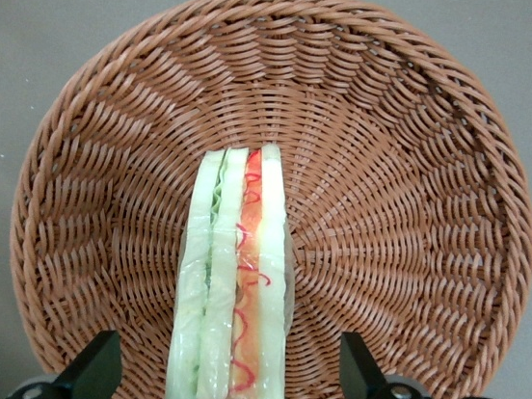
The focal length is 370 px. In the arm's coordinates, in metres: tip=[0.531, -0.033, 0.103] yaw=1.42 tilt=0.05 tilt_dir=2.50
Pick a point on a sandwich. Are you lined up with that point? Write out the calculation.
Sandwich: pixel (235, 290)
Where the gripper would land: (233, 337)
Gap right in the picture ≈ 0.001 m
Gap up in the picture ≈ 0.018 m
Picture right, in the arm's axes = (cos(yaw), sin(yaw)) = (cos(1.42), sin(1.42)) = (0.150, 0.989)
Picture up, in the arm's axes = (-sin(yaw), cos(yaw)) = (-0.989, 0.150)
Move = gap right × picture right + gap up × picture up = 0.001 × (0.150, 0.989) + 0.018 × (-0.989, 0.150) = (-0.018, 0.004) m
Target = tip + move = (0.531, -0.033) + (-0.018, 0.004) = (0.513, -0.029) m
Length of the move = √((-0.018)² + 0.004²) = 0.018 m
Lined up (within 0.02 m)? 0.018 < 0.02, so yes
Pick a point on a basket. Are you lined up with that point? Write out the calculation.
Basket: pixel (412, 203)
Where the gripper would land: (233, 337)
Gap right in the picture ≈ 0.116 m
Gap up in the picture ≈ 0.049 m
Picture right, in the arm's axes = (cos(yaw), sin(yaw)) = (cos(1.42), sin(1.42)) = (0.150, 0.989)
Picture up, in the arm's axes = (-sin(yaw), cos(yaw)) = (-0.989, 0.150)
Move = gap right × picture right + gap up × picture up = 0.116 × (0.150, 0.989) + 0.049 × (-0.989, 0.150) = (-0.031, 0.122) m
Target = tip + move = (0.531, -0.033) + (-0.031, 0.122) = (0.500, 0.089) m
Length of the move = √((-0.031)² + 0.122²) = 0.126 m
Lined up (within 0.02 m)? 0.126 ≥ 0.02, so no
